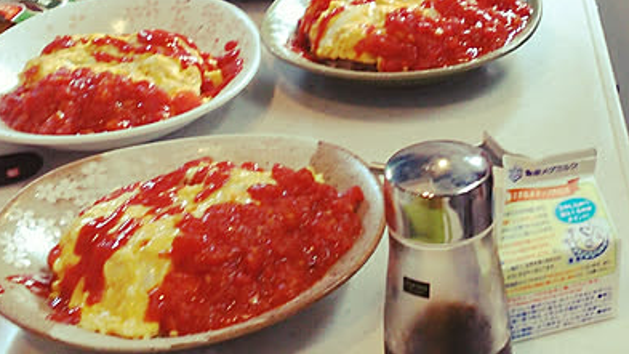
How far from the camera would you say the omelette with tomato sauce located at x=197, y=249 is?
1.101 m
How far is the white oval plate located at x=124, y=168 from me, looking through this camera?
1.193 m
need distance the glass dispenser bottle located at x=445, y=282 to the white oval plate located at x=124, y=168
0.260 m
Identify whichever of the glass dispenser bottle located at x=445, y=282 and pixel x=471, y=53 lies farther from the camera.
pixel x=471, y=53
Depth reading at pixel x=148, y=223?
1.125 m
